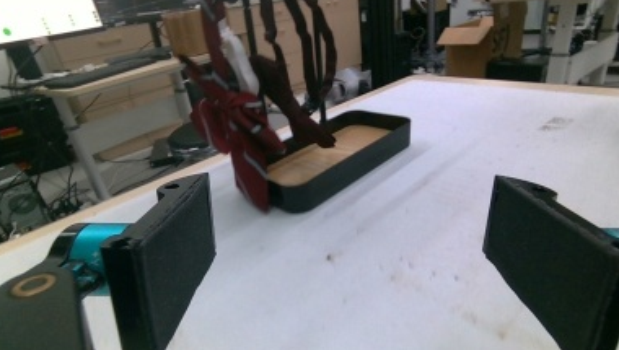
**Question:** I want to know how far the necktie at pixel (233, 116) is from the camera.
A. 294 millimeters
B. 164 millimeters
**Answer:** A.

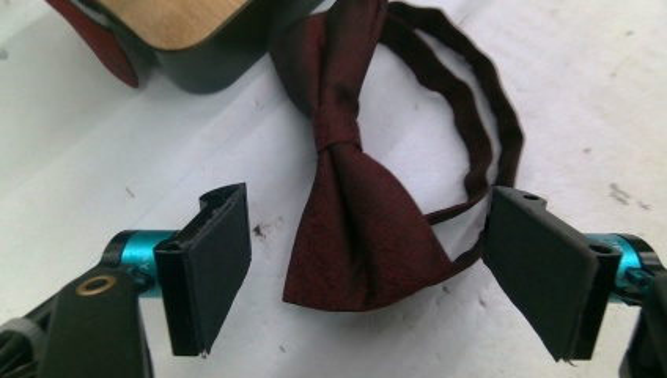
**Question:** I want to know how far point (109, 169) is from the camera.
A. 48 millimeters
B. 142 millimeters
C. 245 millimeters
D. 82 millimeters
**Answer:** B.

